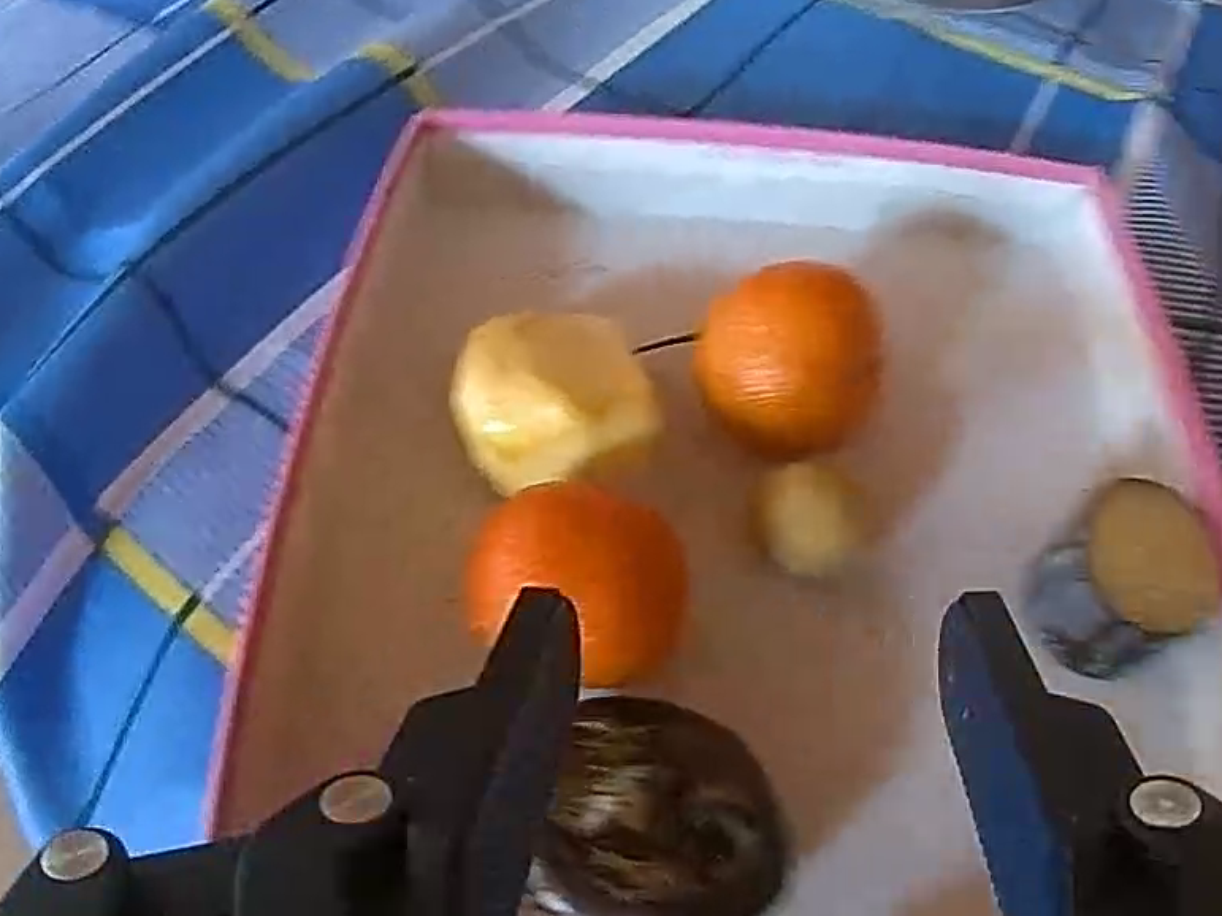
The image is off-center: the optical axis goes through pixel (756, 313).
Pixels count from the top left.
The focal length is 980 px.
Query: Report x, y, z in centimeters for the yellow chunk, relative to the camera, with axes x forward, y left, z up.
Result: 18.4, 3.9, -0.8
